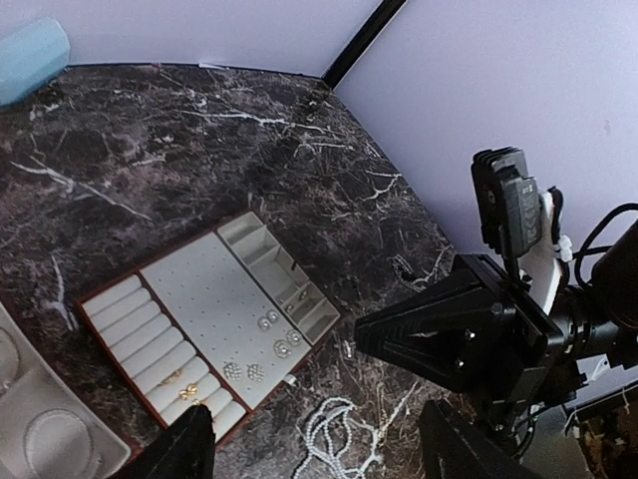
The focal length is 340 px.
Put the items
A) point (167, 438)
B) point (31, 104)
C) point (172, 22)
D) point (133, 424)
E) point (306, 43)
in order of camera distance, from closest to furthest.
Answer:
point (167, 438)
point (133, 424)
point (31, 104)
point (172, 22)
point (306, 43)

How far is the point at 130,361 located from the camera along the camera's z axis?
21.8 cm

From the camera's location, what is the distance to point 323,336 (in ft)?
1.087

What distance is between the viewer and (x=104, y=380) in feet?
0.710

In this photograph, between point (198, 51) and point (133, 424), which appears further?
point (198, 51)

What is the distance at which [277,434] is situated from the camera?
269mm

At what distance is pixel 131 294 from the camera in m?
0.247

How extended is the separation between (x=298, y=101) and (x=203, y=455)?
62.8cm

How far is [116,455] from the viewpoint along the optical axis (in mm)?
186

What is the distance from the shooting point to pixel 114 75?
1.275 feet

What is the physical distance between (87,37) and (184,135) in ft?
0.733

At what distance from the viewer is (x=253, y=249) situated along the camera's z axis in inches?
13.43

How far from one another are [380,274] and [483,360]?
0.968 feet

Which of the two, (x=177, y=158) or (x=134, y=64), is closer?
(x=177, y=158)

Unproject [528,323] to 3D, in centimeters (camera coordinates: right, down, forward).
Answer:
(11.6, 4.4, 15.3)

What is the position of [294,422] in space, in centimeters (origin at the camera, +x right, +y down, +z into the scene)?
(-1.4, 16.7, 28.5)

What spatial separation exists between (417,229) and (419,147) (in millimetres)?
227

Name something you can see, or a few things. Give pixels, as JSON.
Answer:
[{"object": "bead strand", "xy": [334, 439]}]
